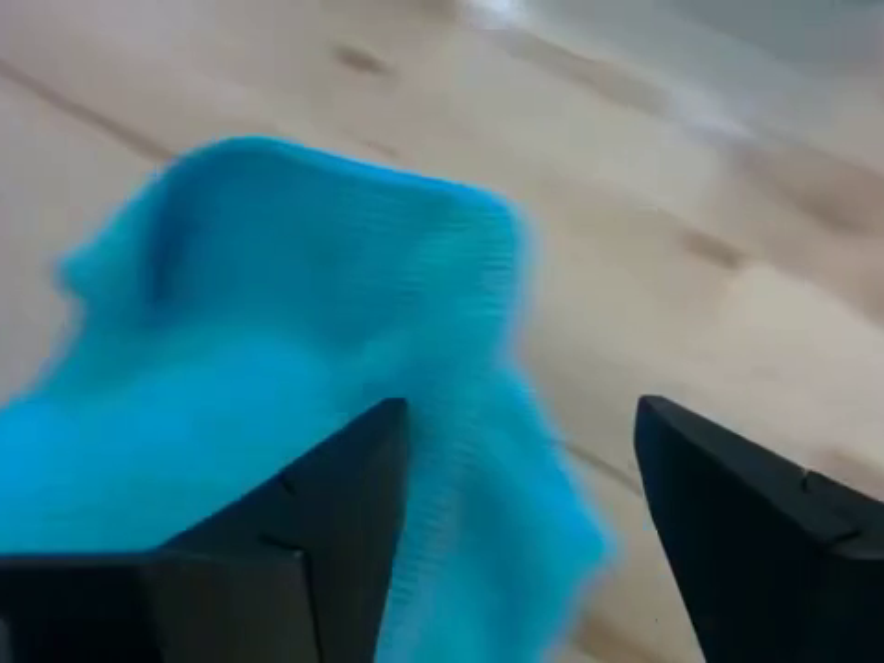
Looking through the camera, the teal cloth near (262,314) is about 0.146 meters away.
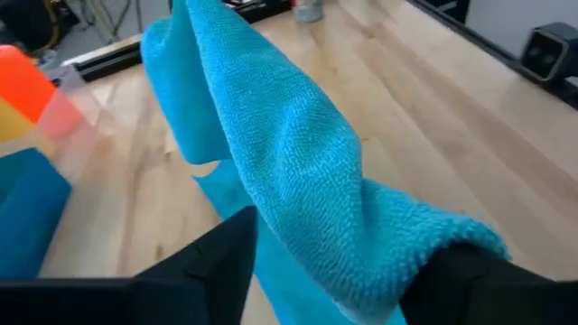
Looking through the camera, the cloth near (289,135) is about 0.096 meters away.
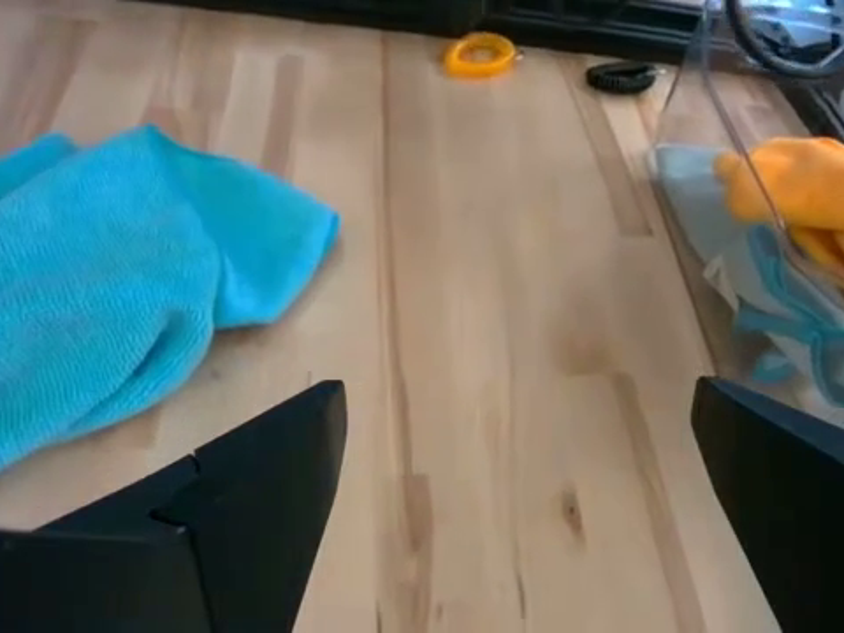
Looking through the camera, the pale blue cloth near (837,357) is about 0.247 meters away.
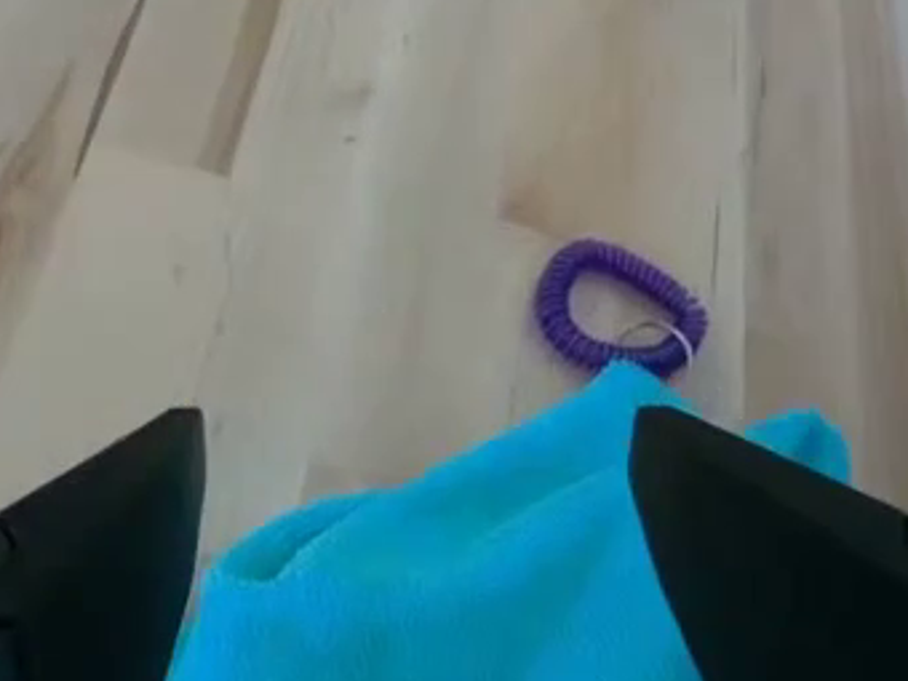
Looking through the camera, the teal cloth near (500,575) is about 0.191 meters away.
